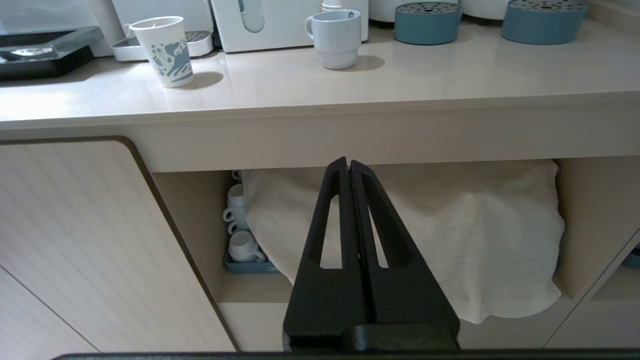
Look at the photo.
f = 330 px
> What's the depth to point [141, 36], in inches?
Roughly 18.3 in
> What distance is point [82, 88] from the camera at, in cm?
Roughly 55.0 cm
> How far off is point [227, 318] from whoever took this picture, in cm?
Roughly 81.6 cm
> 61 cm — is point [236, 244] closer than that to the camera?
No
